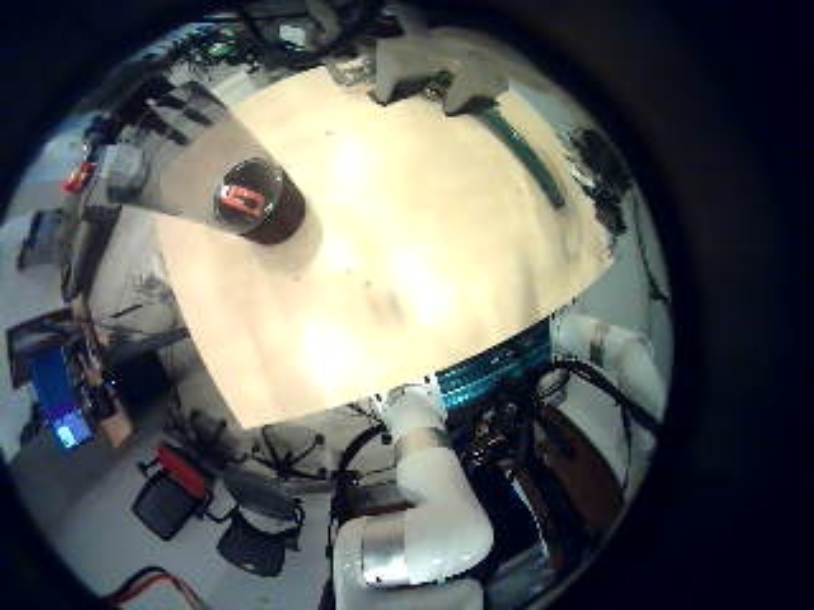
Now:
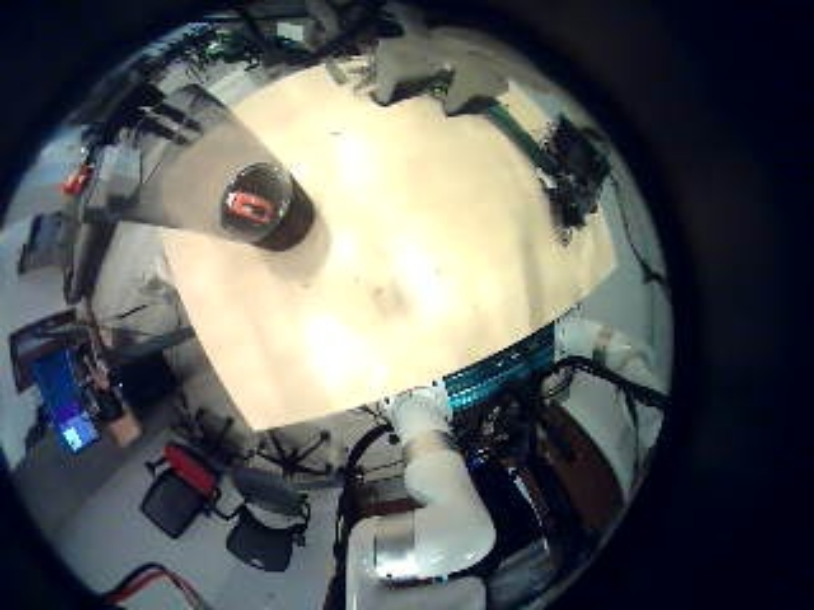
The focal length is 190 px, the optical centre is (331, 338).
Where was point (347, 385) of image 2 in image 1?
[338, 381]
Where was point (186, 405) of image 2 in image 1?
[180, 407]
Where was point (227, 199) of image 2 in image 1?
[222, 192]
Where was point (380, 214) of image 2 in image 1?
[371, 211]
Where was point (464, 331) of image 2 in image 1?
[456, 327]
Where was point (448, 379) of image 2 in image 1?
[442, 376]
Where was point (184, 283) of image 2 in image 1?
[179, 280]
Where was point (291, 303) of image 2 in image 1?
[282, 298]
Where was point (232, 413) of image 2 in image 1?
[225, 413]
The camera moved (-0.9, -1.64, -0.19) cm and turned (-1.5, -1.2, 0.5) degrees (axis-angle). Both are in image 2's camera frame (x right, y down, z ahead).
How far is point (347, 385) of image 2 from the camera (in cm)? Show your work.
Same point in image 1: (338, 381)
Lens distortion: small
Corrected for the turn = (338, 381) rotated by (1.5, 1.2, -0.5) degrees = (342, 376)
Shift in y = 376 - 385 = -9 px, too small to triangulate
Depth ≈ 34.6 cm
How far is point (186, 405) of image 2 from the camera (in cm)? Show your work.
Same point in image 1: (180, 407)
Lens distortion: too large to triangulate
Depth ≈ 153.3 cm
